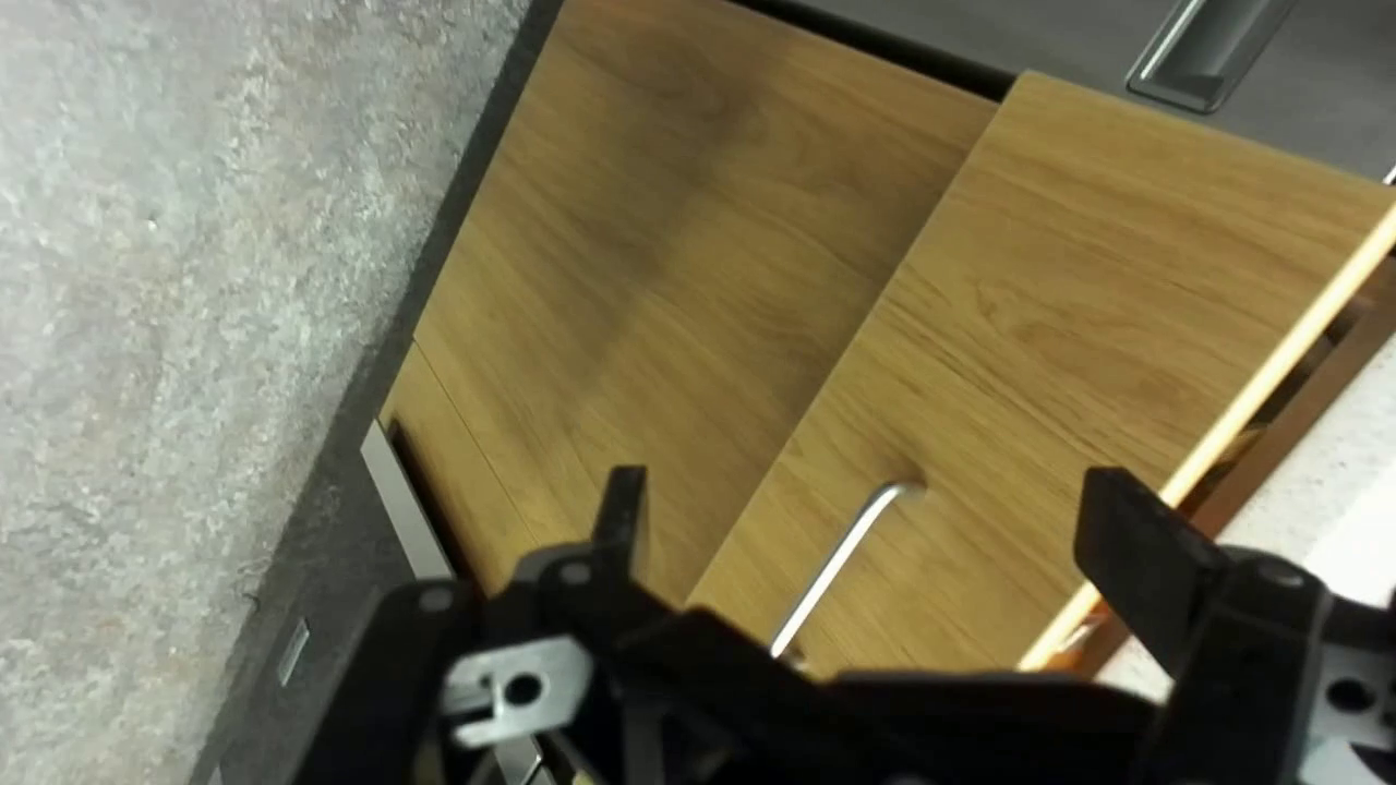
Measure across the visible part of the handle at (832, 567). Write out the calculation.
Physical size ~ 9.0 cm
Edges: (775, 635), (906, 481)
Size in the image = sqrt((906 - 775)**2 + (635 - 481)**2) = 202 px
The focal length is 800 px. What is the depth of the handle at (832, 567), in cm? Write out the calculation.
Distance from the camera = focal length * physical size / size in the image = 800 * 9.0 / 202 = 35.6 cm
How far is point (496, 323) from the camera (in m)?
0.766
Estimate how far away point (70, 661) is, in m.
1.051
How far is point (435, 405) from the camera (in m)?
0.825
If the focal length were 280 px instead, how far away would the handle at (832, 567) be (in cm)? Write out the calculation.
Distance from the camera = focal length * physical size / size in the image = 280 * 9.0 / 202 = 12.5 cm
